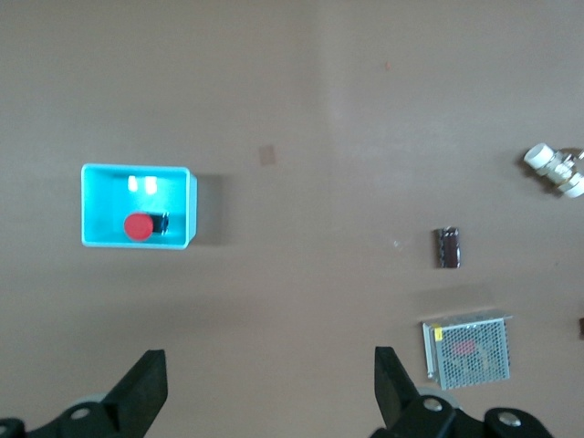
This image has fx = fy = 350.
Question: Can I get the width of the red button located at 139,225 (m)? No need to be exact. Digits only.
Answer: 0.04

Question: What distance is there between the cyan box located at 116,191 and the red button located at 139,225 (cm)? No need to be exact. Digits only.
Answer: 11

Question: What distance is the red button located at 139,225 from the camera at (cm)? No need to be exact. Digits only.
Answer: 47

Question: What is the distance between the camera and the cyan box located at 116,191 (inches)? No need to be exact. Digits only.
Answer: 21

